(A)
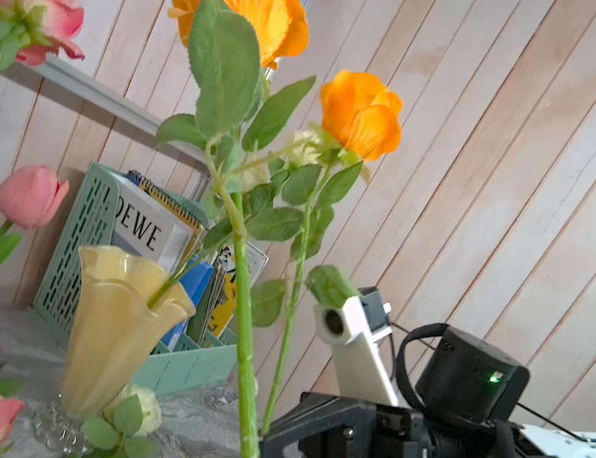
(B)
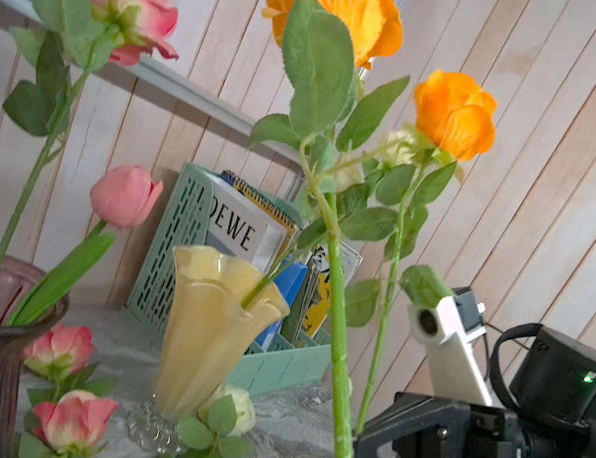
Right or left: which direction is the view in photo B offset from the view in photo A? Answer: left
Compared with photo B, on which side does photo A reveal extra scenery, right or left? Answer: right
